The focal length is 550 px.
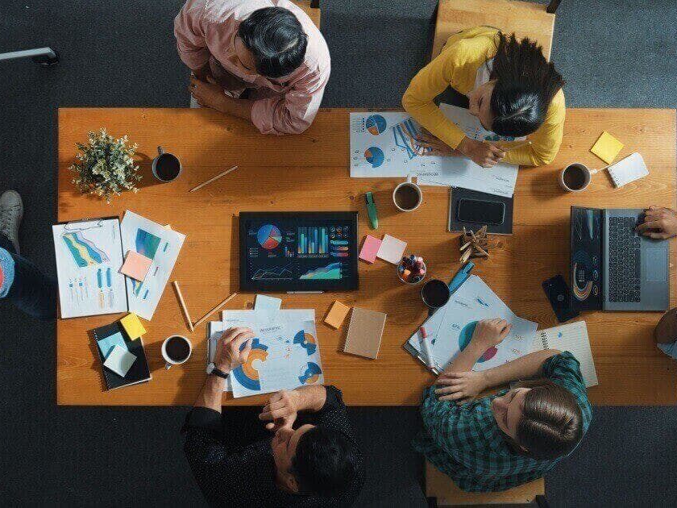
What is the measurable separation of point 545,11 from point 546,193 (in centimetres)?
74

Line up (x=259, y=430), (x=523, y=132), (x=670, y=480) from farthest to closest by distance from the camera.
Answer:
1. (x=670, y=480)
2. (x=259, y=430)
3. (x=523, y=132)

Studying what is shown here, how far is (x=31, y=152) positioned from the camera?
8.14 feet

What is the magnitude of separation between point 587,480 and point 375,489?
946 millimetres

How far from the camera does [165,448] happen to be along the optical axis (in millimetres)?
2422

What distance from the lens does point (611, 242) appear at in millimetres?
1677

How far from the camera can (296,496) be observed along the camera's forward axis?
1.56 meters

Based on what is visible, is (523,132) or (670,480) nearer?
(523,132)

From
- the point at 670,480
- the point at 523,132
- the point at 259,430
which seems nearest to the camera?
the point at 523,132

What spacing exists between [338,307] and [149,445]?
129 centimetres

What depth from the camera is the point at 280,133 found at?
173 centimetres

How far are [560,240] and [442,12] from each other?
927mm

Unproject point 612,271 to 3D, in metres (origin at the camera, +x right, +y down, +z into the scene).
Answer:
(0.85, 0.05, 1.68)

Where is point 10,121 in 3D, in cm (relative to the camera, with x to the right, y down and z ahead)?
(-147, -59, 248)

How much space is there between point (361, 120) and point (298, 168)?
0.25m

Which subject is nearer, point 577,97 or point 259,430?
point 259,430

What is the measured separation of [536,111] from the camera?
1.47 m

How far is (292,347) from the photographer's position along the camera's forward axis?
66.9 inches

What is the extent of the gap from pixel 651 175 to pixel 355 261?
0.98 metres

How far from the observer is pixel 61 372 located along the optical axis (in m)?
1.69

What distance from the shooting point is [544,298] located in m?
1.71

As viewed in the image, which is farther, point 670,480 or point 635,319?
point 670,480

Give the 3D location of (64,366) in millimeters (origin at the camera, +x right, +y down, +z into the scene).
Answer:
(-833, 343, 1691)
